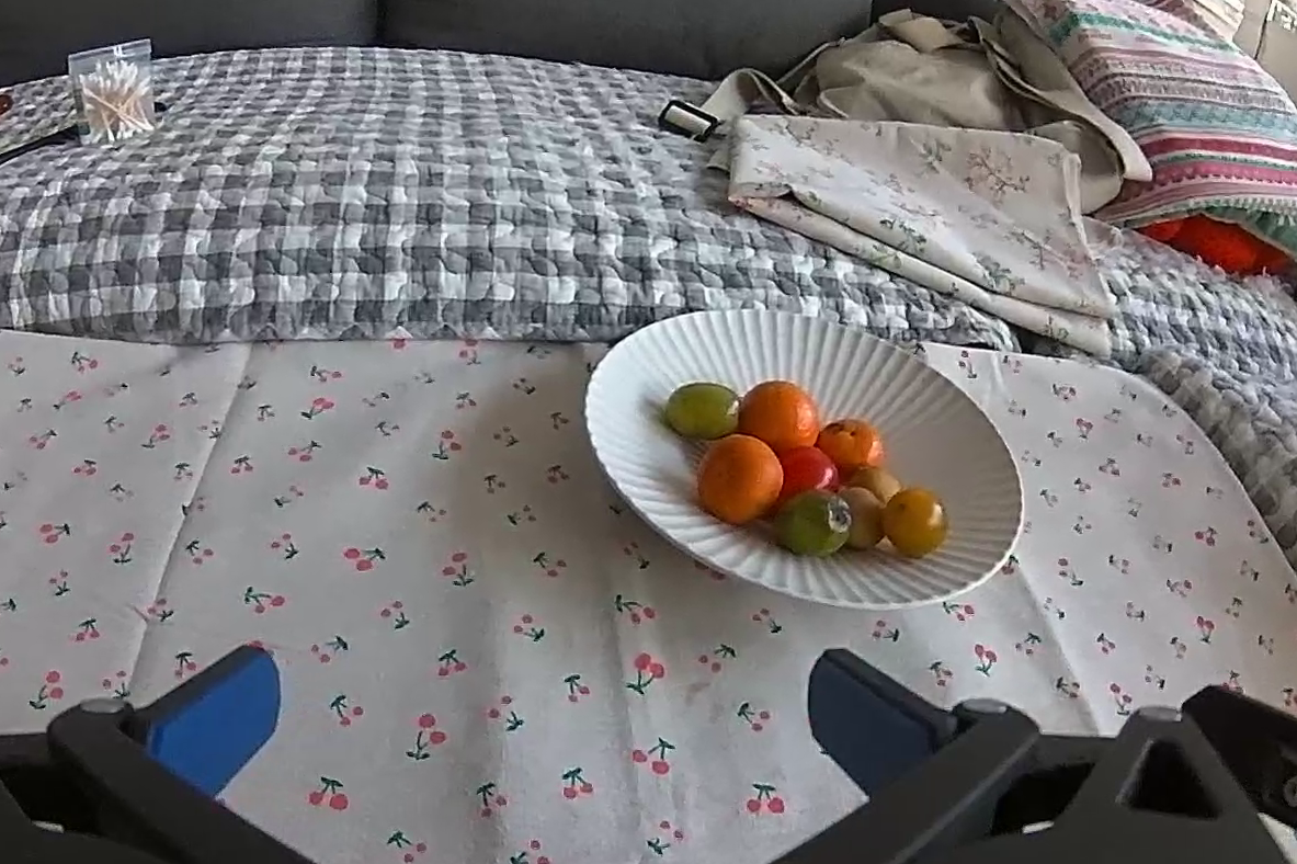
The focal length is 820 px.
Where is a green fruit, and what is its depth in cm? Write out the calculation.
Pixel: (703, 411)
Opposite edges: (663, 411), (737, 411)
Size in the image = 737 - 663 = 74 px
Physical size: about 3.5 cm
Distance from the camera = focal length * physical size / size in the image = 820 * 3.5 / 74 = 38.8 cm
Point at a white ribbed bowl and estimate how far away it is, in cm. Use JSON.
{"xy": [946, 445], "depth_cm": 38.4}
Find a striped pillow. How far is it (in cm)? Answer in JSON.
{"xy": [1159, 49], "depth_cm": 55.8}
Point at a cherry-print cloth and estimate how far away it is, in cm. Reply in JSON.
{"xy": [520, 688], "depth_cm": 29.8}
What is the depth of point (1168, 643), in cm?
31.5
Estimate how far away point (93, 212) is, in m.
0.448
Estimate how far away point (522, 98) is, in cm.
70.7
